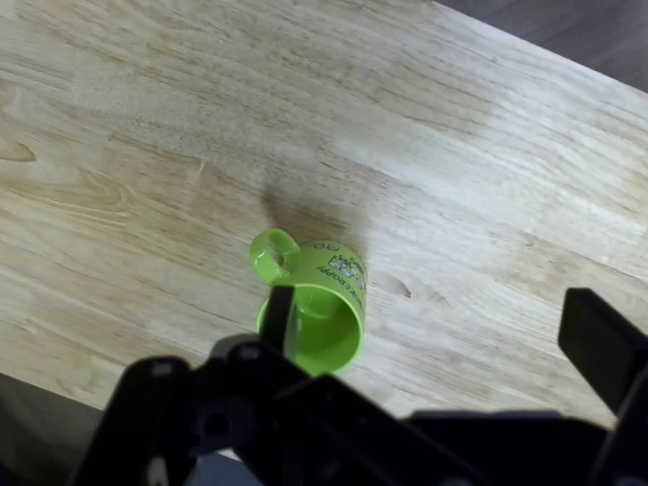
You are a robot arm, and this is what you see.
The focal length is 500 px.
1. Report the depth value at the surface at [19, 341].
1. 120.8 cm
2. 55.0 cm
2. 55.0 cm
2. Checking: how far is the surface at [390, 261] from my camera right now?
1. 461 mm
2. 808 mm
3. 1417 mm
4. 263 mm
1. 461 mm
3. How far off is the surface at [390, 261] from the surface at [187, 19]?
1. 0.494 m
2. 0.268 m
2. 0.268 m
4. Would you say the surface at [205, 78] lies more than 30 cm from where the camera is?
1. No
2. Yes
2. Yes
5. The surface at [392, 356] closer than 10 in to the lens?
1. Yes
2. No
2. No
